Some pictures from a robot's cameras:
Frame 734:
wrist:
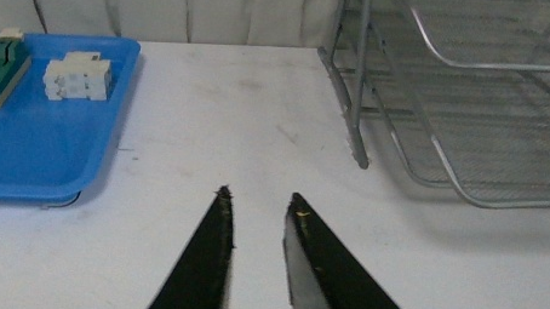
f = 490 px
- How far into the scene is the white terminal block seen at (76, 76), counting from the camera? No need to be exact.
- About 59 cm
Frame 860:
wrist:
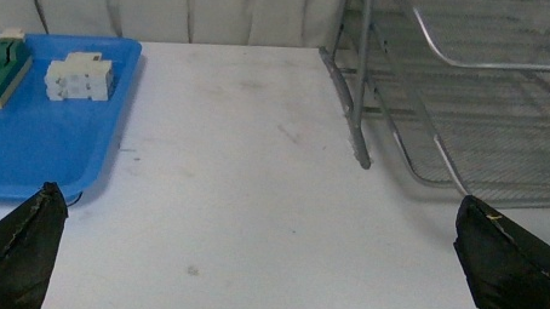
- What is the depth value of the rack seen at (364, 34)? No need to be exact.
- About 53 cm
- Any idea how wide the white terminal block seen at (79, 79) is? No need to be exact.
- About 8 cm
